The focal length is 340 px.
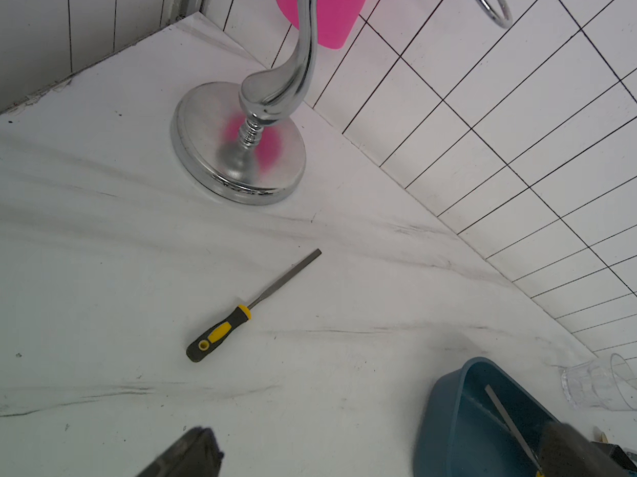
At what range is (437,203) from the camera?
1.878 ft

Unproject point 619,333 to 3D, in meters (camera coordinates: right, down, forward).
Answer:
(0.595, 0.177, 0.603)

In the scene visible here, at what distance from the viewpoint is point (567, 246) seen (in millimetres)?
529

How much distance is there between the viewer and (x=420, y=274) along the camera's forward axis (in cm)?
50.0

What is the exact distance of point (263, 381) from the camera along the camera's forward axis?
32.9 centimetres

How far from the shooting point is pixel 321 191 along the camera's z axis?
0.469 meters

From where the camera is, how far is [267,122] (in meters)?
0.372

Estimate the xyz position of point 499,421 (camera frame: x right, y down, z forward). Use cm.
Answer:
(24.8, 23.4, 43.8)

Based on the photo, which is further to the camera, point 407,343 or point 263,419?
point 407,343

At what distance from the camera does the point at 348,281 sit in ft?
1.404

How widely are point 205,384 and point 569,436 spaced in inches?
11.23

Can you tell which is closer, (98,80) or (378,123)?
(98,80)

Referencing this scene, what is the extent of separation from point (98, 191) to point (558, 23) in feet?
1.657

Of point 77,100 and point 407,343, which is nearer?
point 77,100

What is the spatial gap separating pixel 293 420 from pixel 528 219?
1.499 feet

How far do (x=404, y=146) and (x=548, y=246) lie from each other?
0.297 m

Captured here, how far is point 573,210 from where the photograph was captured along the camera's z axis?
1.591 ft

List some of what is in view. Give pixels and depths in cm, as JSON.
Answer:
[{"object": "chrome stand", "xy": [240, 153], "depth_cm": 39.6}]
